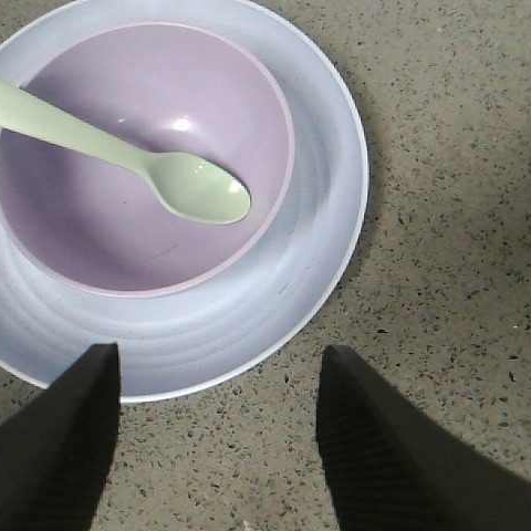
Work out whether, in its camera frame, the gripper shifts up or down to point straight at the bowl @ x=165, y=85.
That's a move up.
Compute the lateral displacement of the bowl @ x=165, y=85 from the center of the fingertips. A rough figure will do.
About 3 cm left, I think.
By how much should the gripper move forward to bring its tips level with the bowl @ x=165, y=85? A rough figure will do.
20 cm in the pointing direction.
Give the along-axis distance from the fingertip plane to the plate @ x=185, y=342. A rough figure will do.
That'd be 11 cm.
For alignment with the scoop, is a rightward move of the end effector required? True or false?
False
